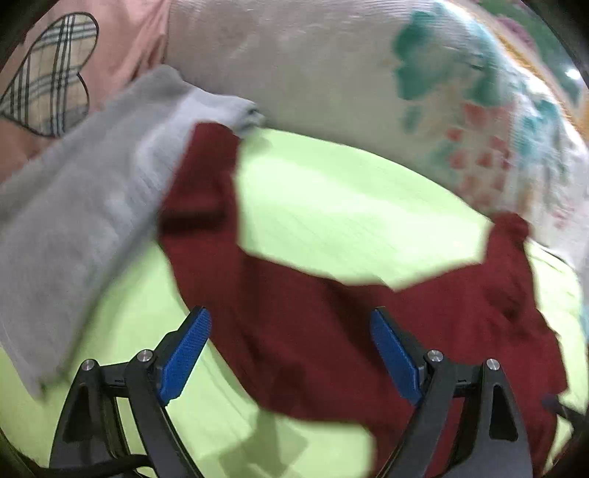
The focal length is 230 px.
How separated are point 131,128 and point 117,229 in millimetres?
169

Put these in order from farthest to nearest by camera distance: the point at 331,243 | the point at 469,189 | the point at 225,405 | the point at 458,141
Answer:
the point at 469,189
the point at 458,141
the point at 331,243
the point at 225,405

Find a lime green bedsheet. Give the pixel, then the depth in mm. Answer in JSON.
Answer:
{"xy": [331, 206], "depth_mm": 282}

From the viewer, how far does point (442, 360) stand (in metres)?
0.06

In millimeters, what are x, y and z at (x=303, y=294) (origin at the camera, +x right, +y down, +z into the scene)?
(12, 45, 209)

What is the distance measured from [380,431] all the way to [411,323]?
0.12 metres

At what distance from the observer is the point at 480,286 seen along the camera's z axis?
0.803 ft

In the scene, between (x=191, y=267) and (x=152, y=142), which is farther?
(x=152, y=142)

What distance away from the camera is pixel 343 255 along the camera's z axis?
245 mm

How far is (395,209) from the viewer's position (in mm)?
303

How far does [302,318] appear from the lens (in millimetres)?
197

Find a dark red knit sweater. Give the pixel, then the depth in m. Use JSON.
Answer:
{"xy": [313, 331], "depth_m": 0.191}

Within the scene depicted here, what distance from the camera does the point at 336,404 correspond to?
0.14 m

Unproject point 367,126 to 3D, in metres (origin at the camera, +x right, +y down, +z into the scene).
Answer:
(0.138, -0.215, 0.352)

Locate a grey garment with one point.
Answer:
(74, 221)

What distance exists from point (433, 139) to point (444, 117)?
2.05 inches

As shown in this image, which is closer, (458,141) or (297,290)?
(297,290)

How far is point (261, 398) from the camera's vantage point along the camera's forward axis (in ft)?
0.48

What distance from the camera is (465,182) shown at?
0.36 m

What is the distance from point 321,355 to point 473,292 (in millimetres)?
240
